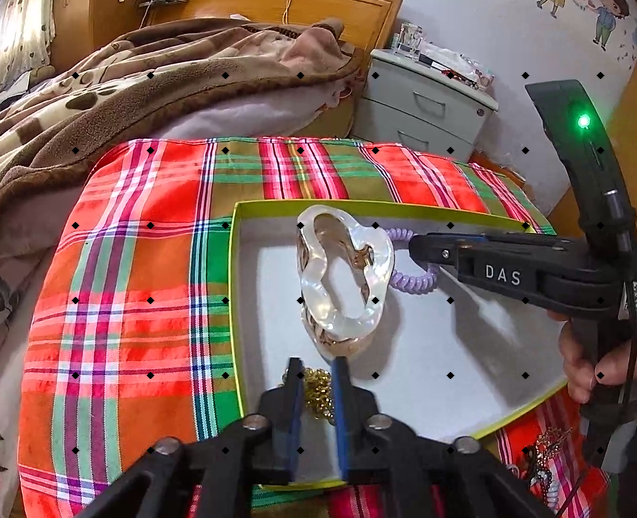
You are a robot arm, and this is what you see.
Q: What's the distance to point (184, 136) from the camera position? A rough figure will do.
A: roughly 356 millimetres
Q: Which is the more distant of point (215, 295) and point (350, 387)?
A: point (215, 295)
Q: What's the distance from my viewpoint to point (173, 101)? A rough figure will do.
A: roughly 357 millimetres
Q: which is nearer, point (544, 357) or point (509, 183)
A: point (544, 357)
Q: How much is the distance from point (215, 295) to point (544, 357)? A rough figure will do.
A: roughly 250 millimetres
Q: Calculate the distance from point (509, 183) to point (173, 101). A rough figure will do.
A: roughly 543 millimetres
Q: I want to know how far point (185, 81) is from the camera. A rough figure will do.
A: roughly 375 millimetres
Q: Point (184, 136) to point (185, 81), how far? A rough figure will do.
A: roughly 126 millimetres
